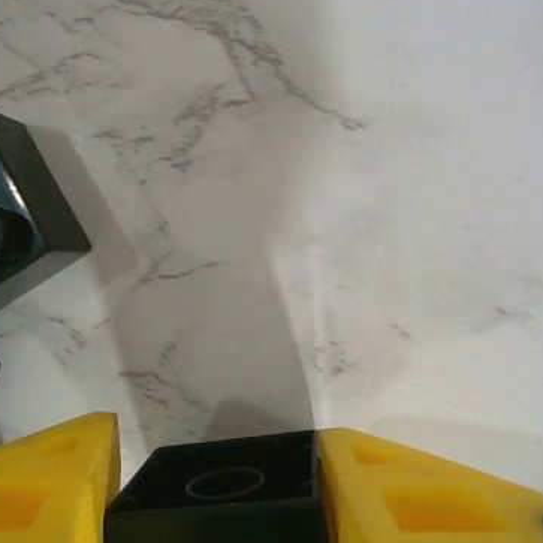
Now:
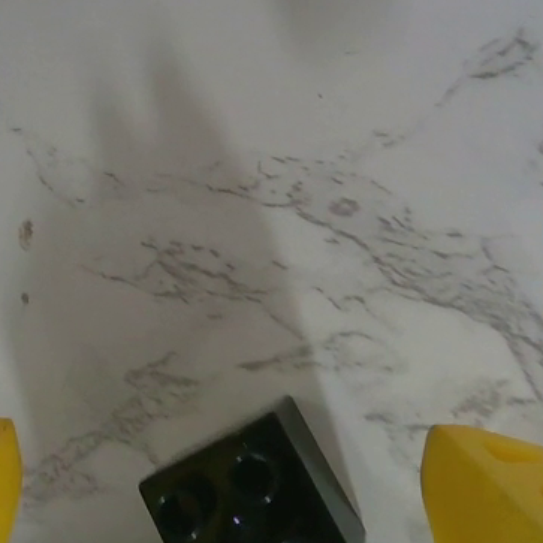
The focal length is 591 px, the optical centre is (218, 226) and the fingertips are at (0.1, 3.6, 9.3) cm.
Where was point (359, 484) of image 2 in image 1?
[88, 202]
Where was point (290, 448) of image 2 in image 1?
out of view
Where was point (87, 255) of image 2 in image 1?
out of view
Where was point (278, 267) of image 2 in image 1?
out of view
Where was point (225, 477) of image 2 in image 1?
out of view
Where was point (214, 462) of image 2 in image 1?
out of view
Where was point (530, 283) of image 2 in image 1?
out of view
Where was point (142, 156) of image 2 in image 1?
out of view
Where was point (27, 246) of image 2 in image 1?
out of view
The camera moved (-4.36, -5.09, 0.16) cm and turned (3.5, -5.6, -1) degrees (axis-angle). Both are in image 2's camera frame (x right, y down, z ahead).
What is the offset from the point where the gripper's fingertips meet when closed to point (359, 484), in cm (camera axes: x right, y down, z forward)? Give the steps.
In image 1: (88, 202)
Lens distortion: small
With the camera's turn undone = (88, 202) rotated by (-3.5, 5.6, 1) degrees = (148, 237)
Shift in y = 237 - 484 = -247 px
Pixels from centre = 237 - 226 = 11 px
Depth = (focal length × move down - pixels from centre × move ahead) / shift = (591 × (-5.09) - 11 × 0.16) / (-247) = (-3008.19 - 1.76) / (-247) = -3009.95 / (-247) = 12.2 cm
Right of the camera = (x - centre x) × depth / focal length = (359 - 218) × 12.2 / 591 = 2.9 cm
Down from the camera = (y - centre y) × depth / focal length = (484 - 226) × 12.2 / 591 = 5.3 cm
Offset = (right, down, depth) - fingertips = (2.9, 5.3, 12.2) - (0.1, 3.6, 9.3) = (2.8, 1.7, 2.9) cm
Between the fingers? no
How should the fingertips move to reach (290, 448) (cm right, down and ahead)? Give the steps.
In image 1: out of view, so can't triangulate
Depth ≈ 10.6 cm
Right of the camera = (x - centre x) × depth / focal length = (290 - 218) × 10.6 / 591 = 1.3 cm
Down from the camera = (y - centre y) × depth / focal length = (448 - 226) × 10.6 / 591 = 4.0 cm
Offset = (right, down, depth) - fingertips = (1.3, 4.0, 10.6) - (0.1, 3.6, 9.3) = (1.2, 0.4, 1.3) cm
Between the fingers? maybe
